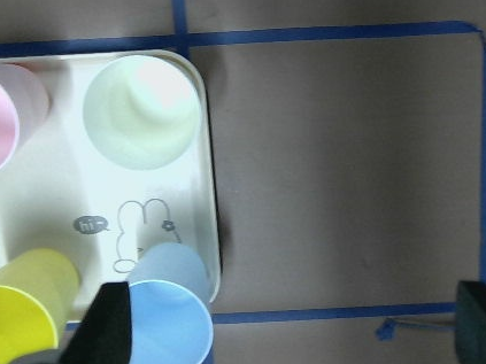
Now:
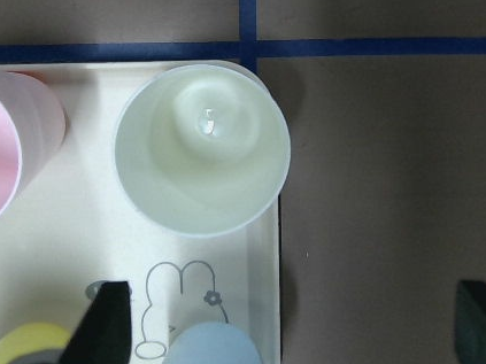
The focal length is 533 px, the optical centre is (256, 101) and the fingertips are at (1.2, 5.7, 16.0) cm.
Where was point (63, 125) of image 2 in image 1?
[47, 102]
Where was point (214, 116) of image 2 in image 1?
[156, 90]
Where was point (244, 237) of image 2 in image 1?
[188, 180]
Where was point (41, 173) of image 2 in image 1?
[33, 137]
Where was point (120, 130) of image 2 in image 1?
[86, 103]
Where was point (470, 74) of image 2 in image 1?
[347, 53]
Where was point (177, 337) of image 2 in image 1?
[143, 254]
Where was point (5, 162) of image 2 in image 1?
[5, 129]
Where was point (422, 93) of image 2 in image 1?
[312, 69]
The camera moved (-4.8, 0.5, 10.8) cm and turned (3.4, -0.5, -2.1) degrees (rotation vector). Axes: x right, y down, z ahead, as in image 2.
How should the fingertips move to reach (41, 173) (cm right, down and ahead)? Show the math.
Same point in image 1: (33, 137)
Lens distortion: small, but the point shifts too little to triangulate reliably
Estimated depth ≈ 31.5 cm
Right of the camera = (x - centre x) × depth / focal length = (41 - 256) × 31.5 / 533 = -12.7 cm
Down from the camera = (y - centre y) × depth / focal length = (173 - 101) × 31.5 / 533 = 4.3 cm
Offset = (right, down, depth) - fingertips = (-12.7, 4.3, 31.5) - (1.2, 5.7, 16.0) = (-13.9, -1.4, 15.5) cm
Is that point where the fingertips would close? no
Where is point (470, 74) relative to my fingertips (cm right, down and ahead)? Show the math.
Same point in image 1: (347, 53)
Lens distortion: small
Corrected for the turn = (347, 53) rotated by (-3.4, 0.5, 2.1) degrees = (353, 88)
Parallax in x = 353 - 470 = -117 px
Pixels from centre = 353 - 256 = 97 px
Depth = (focal length × move right - pixels from centre × move ahead) / parallax = (533 × (-4.8) - 97 × 10.8) / (-117) = (-2558.4 - 1047.6) / (-117) = -3606 / (-117) = 30.8 cm
Right of the camera = (x - centre x) × depth / focal length = (470 - 256) × 30.8 / 533 = 12.4 cm
Down from the camera = (y - centre y) × depth / focal length = (74 - 101) × 30.8 / 533 = -1.6 cm
Offset = (right, down, depth) - fingertips = (12.4, -1.6, 30.8) - (1.2, 5.7, 16.0) = (11.2, -7.3, 14.8) cm
Is that point where the fingertips would close? no
